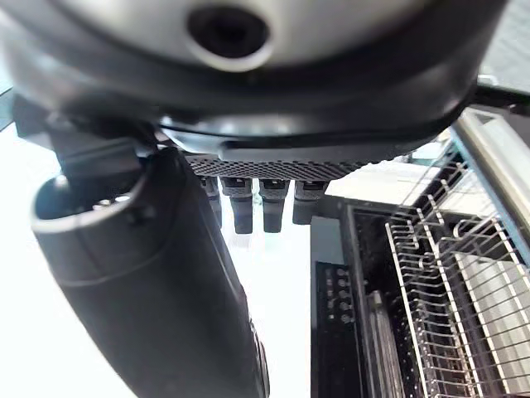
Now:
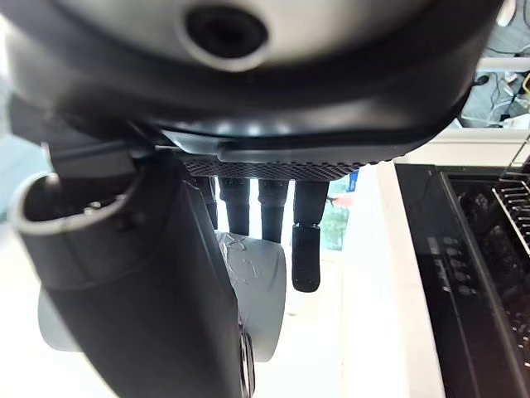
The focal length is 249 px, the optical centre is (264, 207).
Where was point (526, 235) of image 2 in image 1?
[402, 268]
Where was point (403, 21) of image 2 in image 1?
on the gripper
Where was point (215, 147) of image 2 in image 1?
on the gripper
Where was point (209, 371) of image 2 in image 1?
on the gripper
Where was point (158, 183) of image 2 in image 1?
on the gripper
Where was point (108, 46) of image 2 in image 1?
on the gripper
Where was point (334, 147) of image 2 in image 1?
on the gripper
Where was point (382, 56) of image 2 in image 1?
on the gripper
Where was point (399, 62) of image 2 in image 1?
on the gripper
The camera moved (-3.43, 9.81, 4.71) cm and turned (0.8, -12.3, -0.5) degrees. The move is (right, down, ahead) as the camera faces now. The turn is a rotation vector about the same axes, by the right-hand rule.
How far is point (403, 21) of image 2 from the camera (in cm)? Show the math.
In image 1: it moves with the camera, so can't triangulate
Depth by eye: about 4.1 cm
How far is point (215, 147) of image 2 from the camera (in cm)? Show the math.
In image 1: it moves with the camera, so can't triangulate
Depth by eye: about 6.2 cm
